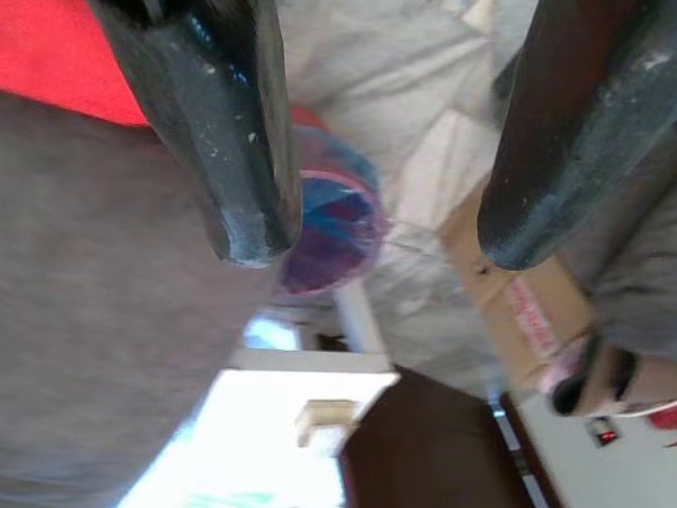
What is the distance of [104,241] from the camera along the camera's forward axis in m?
0.318

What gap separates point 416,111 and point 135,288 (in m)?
0.730

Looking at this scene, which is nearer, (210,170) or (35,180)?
(210,170)

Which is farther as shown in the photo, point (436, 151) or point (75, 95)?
point (436, 151)

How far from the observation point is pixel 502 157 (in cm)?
9.4

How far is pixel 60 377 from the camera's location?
15.51 inches

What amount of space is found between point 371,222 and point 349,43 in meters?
0.312

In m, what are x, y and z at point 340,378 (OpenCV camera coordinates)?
(0.004, 0.235, 0.926)

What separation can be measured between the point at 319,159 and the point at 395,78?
294 millimetres

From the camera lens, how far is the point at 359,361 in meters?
0.952

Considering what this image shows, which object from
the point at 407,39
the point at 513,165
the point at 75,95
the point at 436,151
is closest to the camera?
the point at 513,165

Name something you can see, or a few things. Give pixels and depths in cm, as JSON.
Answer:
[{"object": "pillow", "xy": [11, 21], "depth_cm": 24.7}]

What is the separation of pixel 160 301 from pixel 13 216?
105mm

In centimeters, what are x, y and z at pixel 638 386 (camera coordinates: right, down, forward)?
(47.2, 20.8, 75.5)

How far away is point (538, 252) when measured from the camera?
8.9 centimetres

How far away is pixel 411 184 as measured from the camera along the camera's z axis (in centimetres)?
107.0

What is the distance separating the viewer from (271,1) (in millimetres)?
70

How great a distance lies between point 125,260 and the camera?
327 mm
